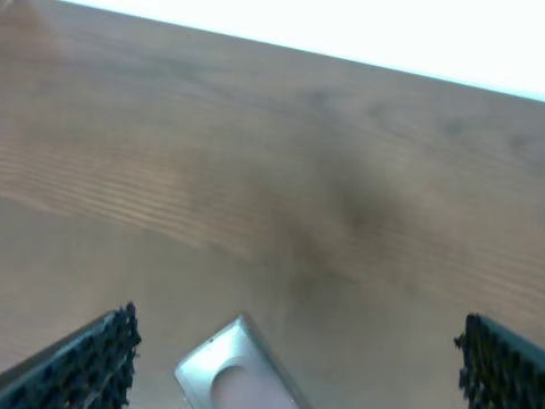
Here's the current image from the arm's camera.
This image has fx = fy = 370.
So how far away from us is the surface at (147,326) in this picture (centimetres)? 38.2 centimetres
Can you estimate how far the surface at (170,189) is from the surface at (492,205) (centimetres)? 39.9 centimetres
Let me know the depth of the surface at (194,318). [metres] 0.384 metres
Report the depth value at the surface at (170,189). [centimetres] 45.8 centimetres
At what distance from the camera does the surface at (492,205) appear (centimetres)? 44.1 centimetres
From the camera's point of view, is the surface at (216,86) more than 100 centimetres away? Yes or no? no
